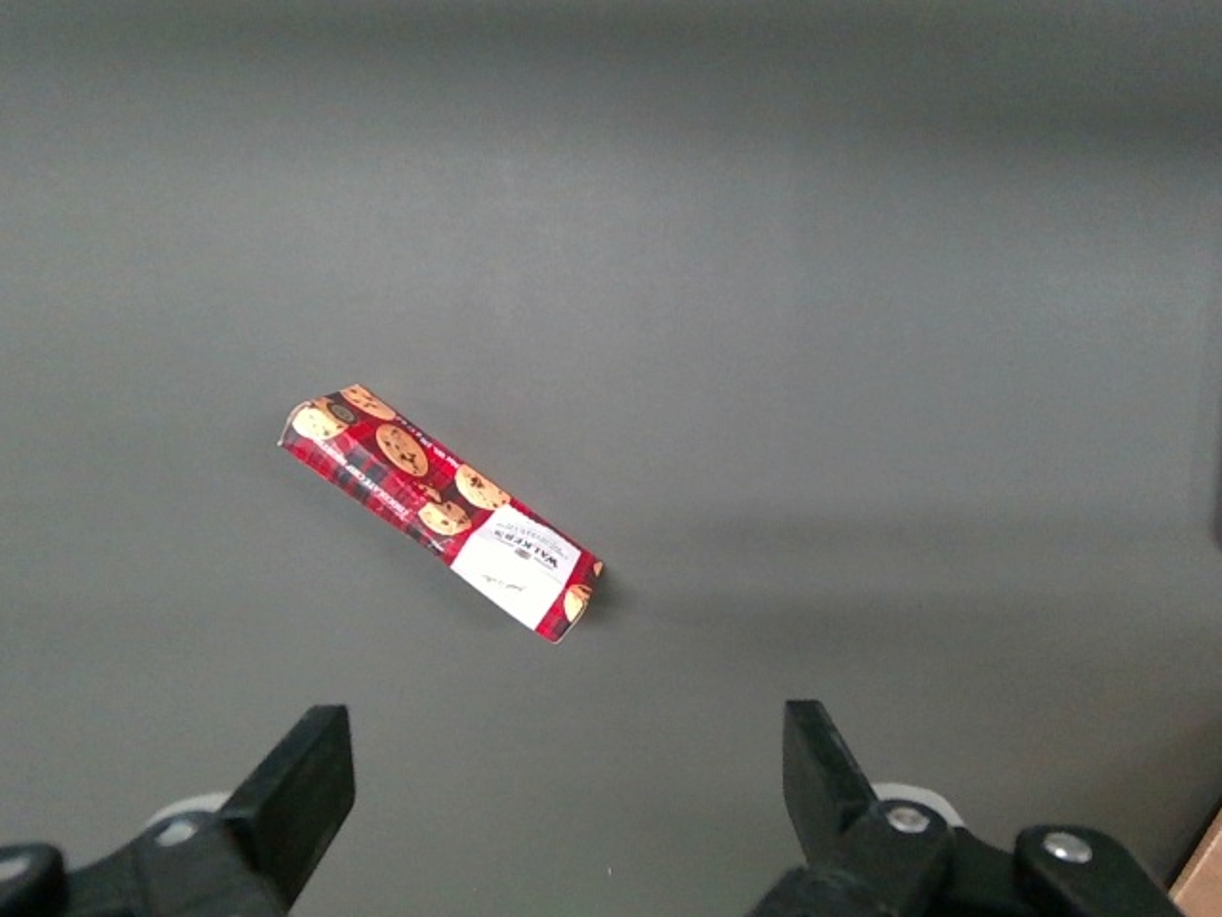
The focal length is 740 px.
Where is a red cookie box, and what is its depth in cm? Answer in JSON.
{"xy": [346, 434], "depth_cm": 48.8}
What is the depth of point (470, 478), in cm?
53.1
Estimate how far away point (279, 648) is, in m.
0.578
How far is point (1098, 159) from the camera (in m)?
0.518
